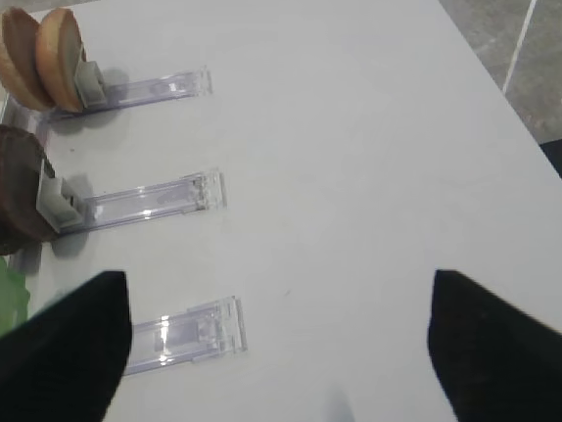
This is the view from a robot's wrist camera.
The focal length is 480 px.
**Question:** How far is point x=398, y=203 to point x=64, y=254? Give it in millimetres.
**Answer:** 272 mm

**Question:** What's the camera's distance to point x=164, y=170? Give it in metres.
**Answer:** 0.430 m

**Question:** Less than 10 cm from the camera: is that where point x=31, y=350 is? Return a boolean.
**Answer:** true

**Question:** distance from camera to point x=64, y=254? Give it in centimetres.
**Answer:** 38.7 cm

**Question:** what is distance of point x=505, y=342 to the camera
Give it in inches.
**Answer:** 3.4 in

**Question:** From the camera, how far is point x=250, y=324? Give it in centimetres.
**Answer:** 33.6 cm

